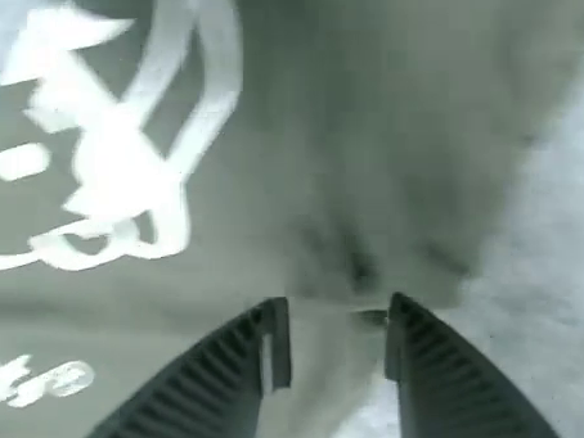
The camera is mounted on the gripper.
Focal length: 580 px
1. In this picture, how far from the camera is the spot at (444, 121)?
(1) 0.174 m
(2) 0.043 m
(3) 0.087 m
(1)
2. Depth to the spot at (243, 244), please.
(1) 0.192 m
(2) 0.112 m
(1)
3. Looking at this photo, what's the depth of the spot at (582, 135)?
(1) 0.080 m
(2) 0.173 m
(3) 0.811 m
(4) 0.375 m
(2)
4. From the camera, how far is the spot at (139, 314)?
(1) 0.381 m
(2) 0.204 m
(2)
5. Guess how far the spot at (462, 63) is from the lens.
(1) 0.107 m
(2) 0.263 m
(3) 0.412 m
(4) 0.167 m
(4)
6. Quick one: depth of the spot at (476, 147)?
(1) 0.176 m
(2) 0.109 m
(1)
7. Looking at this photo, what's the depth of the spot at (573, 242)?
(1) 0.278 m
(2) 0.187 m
(2)
